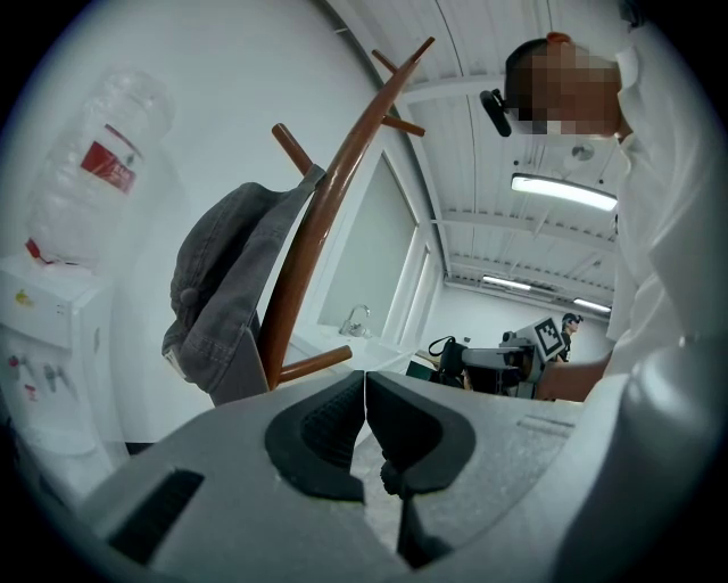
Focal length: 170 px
Is the coat stand located at (309,246) farther from the camera than the grey hat located at (226,300), or is it the other way around?
The coat stand.
Distance of point (388,256) from the lens (centimeters)?
Approximately 201.5 centimetres.
Measure the straight-line distance from the grey hat located at (226,300) to point (482,208). Use centimeters.
Approximately 294.9 centimetres.
depth check: point (234,304) beyond point (265,156)?
Nope.
Check whether the distance from the camera to point (482,208) is below 400 centimetres.
Yep.
What's the depth to point (507,284) (centimeters)?
Approximately 308.8 centimetres.
